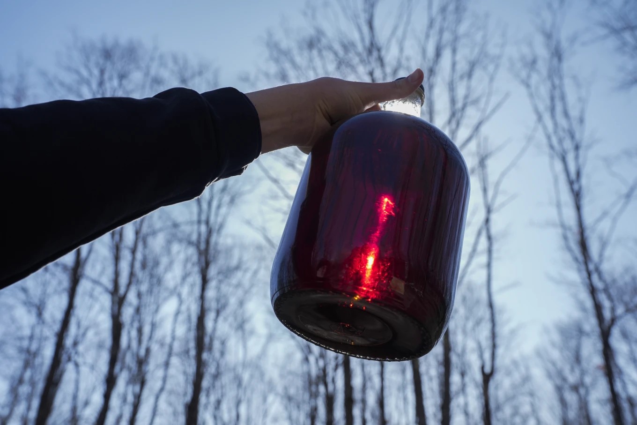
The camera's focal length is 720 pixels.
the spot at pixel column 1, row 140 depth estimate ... 48.9 cm.
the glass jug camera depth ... 62.6 cm.
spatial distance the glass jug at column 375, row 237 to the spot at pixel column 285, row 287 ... 9.0 cm.
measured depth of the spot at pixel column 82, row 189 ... 51.9 cm.
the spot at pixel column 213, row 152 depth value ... 60.6 cm.
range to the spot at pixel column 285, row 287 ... 63.6 cm.
